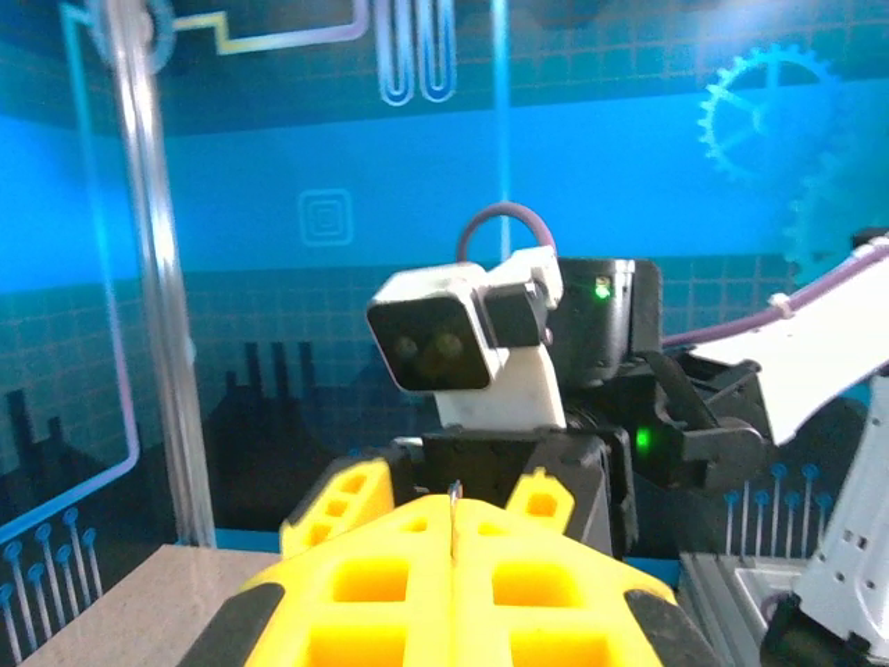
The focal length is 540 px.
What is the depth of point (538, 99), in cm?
65.6
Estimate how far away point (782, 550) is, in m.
0.702
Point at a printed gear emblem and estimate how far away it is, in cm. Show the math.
Position in the image: (760, 103)
Edges: (746, 58), (794, 164)
Apparent size = sqrt((794 - 746)**2 + (164 - 58)**2) = 116 px
Physical size ~ 13.4 cm
Depth = focal length * physical size / apparent size = 540 * 13.4 / 116 = 62.4 cm
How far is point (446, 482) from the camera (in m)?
0.208
